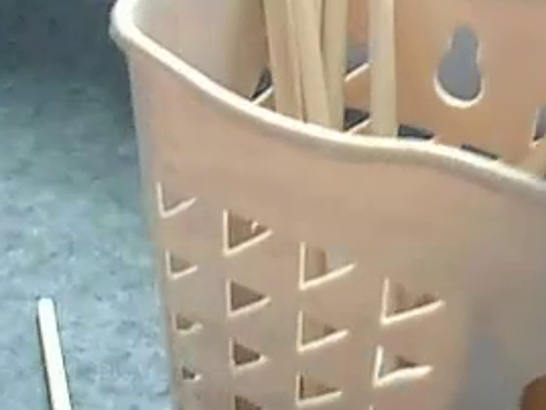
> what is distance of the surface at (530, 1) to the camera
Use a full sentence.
Judging by eye, the surface at (530, 1) is 181 mm from the camera.
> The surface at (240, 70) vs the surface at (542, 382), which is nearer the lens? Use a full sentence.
In this photo, of the surface at (240, 70) and the surface at (542, 382), the one closer to the camera is the surface at (542, 382).
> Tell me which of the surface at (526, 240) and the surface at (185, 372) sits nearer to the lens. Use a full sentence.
The nearer to the camera, of the surface at (526, 240) and the surface at (185, 372), is the surface at (526, 240).
